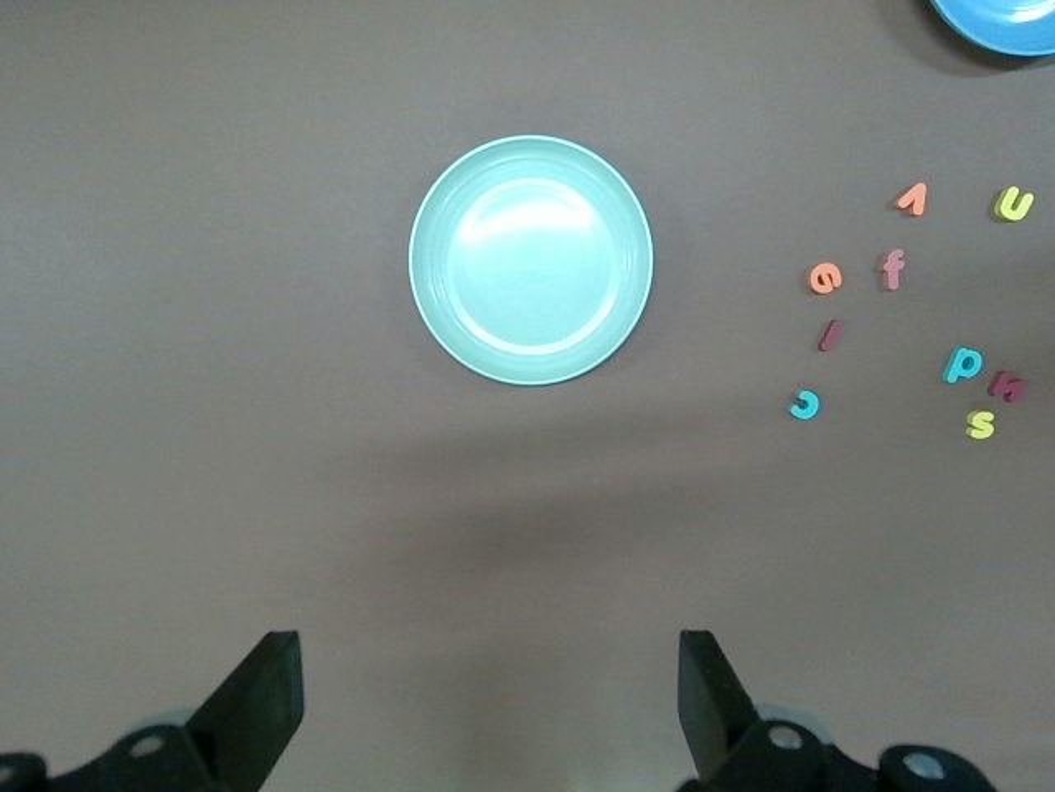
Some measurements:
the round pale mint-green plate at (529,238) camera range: 53.0 centimetres
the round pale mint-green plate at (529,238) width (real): 19.5 centimetres
